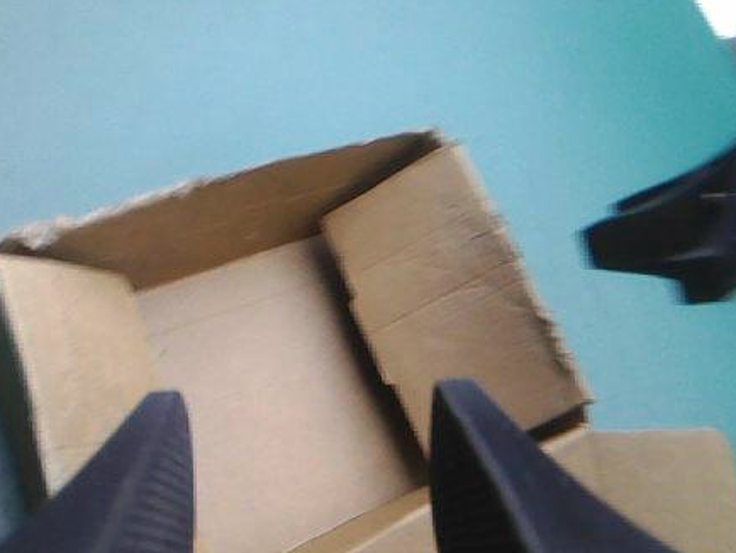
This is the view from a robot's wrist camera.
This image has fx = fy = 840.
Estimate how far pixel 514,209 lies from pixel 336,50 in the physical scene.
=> 192 mm
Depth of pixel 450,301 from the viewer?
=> 501 mm
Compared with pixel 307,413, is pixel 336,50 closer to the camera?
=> Nope
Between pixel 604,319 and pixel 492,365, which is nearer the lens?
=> Pixel 492,365
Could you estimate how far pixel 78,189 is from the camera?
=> 528 mm
